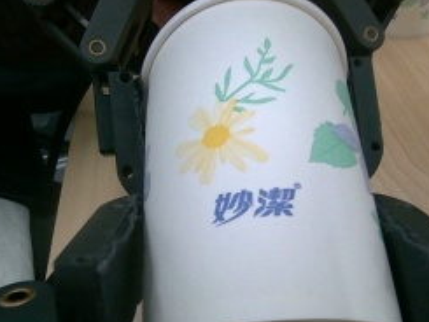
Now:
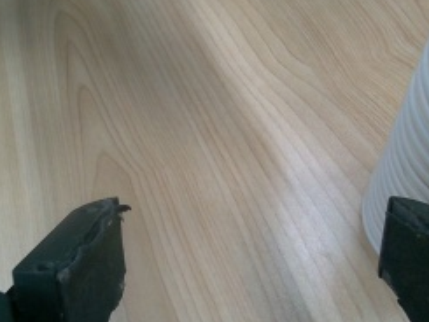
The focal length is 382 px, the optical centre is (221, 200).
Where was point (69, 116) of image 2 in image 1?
hidden
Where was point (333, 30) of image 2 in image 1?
out of view
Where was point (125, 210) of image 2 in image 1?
hidden
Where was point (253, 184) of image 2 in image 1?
hidden
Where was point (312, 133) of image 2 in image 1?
hidden
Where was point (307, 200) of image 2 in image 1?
hidden
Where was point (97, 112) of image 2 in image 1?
hidden
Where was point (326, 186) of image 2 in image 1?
out of view
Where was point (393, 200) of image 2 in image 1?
on the gripper
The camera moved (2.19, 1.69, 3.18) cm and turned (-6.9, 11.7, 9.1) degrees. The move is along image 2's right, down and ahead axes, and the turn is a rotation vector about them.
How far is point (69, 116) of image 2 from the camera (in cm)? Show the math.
Match in image 1: hidden, so can't triangulate
Depth by eye ≈ 22.8 cm
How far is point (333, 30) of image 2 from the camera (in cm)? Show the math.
Match in image 1: out of view, so can't triangulate
Depth by eye ≈ 24.0 cm
